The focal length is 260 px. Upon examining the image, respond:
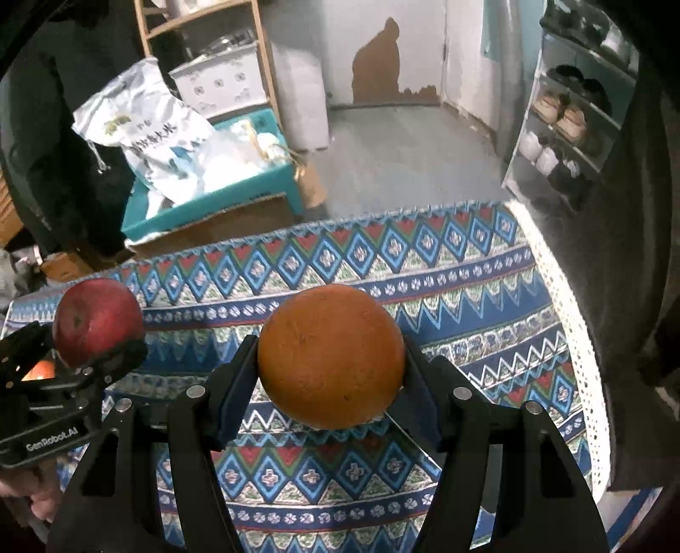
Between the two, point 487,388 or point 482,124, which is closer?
point 487,388

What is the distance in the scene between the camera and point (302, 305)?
10.2 cm

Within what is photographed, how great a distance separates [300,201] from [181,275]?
0.287 meters

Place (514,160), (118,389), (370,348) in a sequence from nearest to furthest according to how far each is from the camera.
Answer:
(370,348) → (118,389) → (514,160)

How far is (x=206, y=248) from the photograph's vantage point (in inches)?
11.12

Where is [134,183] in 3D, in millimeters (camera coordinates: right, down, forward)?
(-432, -203, 437)

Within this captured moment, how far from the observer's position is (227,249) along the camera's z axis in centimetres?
28.0

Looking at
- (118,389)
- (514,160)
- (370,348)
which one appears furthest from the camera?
(514,160)

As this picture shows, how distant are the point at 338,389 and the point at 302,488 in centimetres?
16.3

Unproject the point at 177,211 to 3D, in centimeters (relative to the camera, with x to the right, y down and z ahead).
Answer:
(-26.2, -11.0, 38.9)

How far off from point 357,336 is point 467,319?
0.189 meters

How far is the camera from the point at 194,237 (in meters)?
0.447

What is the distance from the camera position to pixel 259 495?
0.163 m

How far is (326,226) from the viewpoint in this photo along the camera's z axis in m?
0.283

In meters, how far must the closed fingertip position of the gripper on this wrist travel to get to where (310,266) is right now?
0.146

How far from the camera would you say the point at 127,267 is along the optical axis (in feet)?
0.913

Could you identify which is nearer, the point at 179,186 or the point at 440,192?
the point at 179,186

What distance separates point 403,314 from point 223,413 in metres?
0.204

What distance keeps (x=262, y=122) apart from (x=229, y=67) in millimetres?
173

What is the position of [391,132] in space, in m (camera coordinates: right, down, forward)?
(0.305, -0.701, 1.125)

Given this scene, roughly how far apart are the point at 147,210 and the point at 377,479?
24.13 inches

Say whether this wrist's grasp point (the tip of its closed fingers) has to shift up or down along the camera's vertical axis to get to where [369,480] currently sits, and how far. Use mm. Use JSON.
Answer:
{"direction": "down", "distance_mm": 134}

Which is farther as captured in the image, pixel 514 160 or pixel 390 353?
pixel 514 160

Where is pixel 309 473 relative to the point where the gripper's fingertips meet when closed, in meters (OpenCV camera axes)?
(-0.017, 0.131, 0.046)

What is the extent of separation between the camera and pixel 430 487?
15.4cm

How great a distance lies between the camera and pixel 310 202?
541 mm

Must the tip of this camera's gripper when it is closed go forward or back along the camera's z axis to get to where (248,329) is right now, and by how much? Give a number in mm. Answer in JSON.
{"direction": "forward", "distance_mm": 120}
